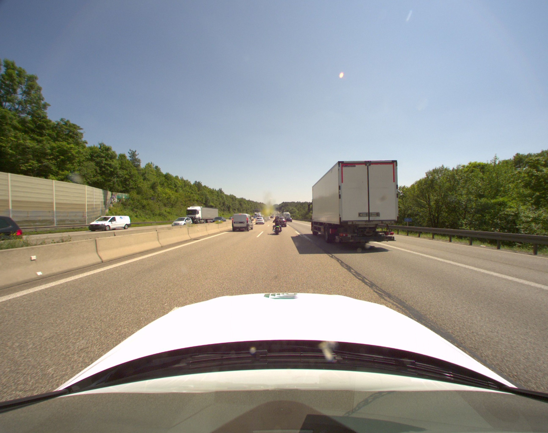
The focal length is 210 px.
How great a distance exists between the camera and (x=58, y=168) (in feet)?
91.9

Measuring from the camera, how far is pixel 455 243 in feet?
38.1

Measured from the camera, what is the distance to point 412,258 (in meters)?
7.31

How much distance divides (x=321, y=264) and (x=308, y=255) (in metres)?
1.62

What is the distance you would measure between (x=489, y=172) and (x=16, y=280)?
27389 mm

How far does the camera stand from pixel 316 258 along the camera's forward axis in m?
7.42

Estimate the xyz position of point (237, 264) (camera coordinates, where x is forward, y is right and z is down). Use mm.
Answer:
(6701, -1308, 1582)

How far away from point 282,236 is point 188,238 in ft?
22.0

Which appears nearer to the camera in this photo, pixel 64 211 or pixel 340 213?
pixel 340 213

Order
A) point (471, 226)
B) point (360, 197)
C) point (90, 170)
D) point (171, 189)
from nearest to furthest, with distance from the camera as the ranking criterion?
point (360, 197) < point (471, 226) < point (90, 170) < point (171, 189)

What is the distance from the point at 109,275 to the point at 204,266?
2.44 m

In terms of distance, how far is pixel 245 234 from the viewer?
57.4ft

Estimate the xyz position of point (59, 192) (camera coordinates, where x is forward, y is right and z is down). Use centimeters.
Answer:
(2482, -2648, -271)

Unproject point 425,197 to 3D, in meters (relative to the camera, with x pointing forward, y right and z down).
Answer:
(20.88, 15.01, -1.82)

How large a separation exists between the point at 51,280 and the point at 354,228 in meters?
10.3

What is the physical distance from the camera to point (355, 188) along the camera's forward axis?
859 cm

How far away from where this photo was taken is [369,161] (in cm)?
852

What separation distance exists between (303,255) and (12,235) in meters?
8.81

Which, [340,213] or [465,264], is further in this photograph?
[340,213]

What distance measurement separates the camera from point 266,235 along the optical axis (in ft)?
56.1

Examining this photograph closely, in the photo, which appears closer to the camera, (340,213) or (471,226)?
(340,213)

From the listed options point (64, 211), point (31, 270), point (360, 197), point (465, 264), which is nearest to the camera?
point (31, 270)

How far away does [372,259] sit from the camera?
23.6 feet
